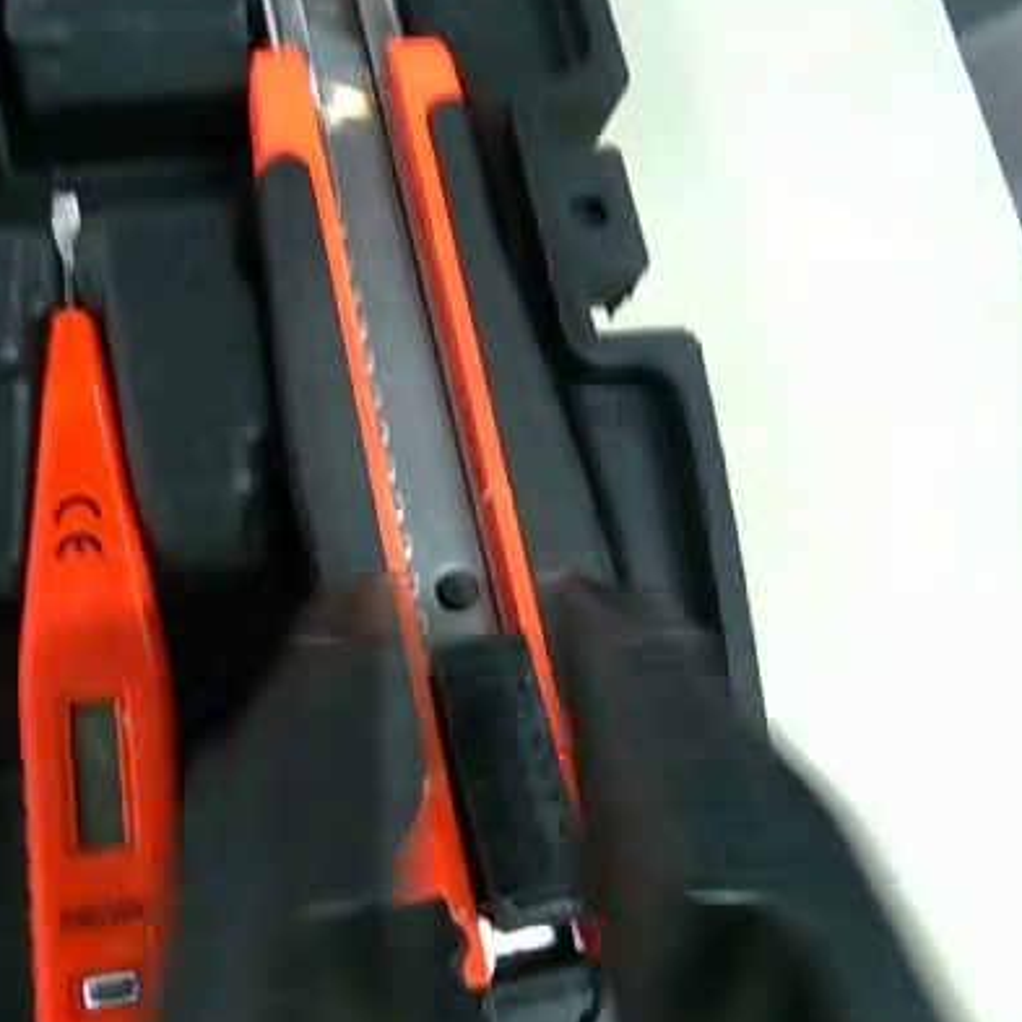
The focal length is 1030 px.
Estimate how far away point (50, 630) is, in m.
0.122
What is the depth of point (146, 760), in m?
0.119
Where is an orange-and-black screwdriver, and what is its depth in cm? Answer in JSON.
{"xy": [100, 778], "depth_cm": 11.8}
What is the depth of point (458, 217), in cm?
13.5
